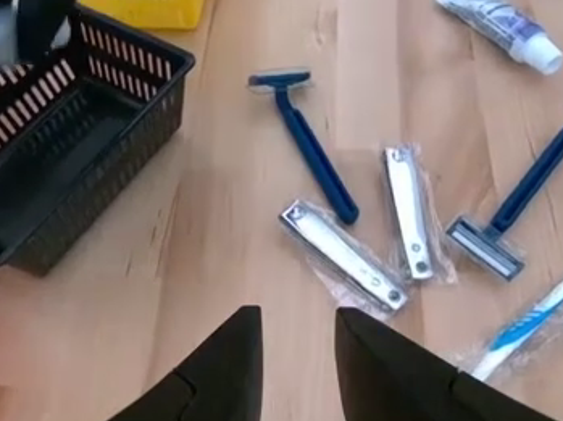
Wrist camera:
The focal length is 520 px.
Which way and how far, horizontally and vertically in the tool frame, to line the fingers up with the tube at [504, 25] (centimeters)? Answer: The sideways and vertical offset from the gripper's axis to the tube at [504, 25] is 15.2 centimeters to the right and 7.4 centimeters up.
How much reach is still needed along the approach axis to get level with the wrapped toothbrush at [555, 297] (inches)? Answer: Measured along the approach axis, the fingertips are short of the wrapped toothbrush at [555, 297] by 5.5 inches.
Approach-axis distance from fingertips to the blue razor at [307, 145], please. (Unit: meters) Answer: To be level with the blue razor at [307, 145], the gripper must still advance 0.218 meters.
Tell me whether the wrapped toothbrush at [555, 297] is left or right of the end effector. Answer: To bring the tool in line with the wrapped toothbrush at [555, 297], nudge it right.
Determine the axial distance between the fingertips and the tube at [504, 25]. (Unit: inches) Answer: The fingertips would draw even with the tube at [504, 25] after a forward move of 10.6 inches.
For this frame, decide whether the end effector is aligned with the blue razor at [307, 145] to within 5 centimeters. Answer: Yes.
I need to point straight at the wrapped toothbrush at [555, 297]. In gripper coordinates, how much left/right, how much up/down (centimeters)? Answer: The alignment correction needed for the wrapped toothbrush at [555, 297] in the end effector's frame is 14.1 centimeters to the right and 5.9 centimeters down.
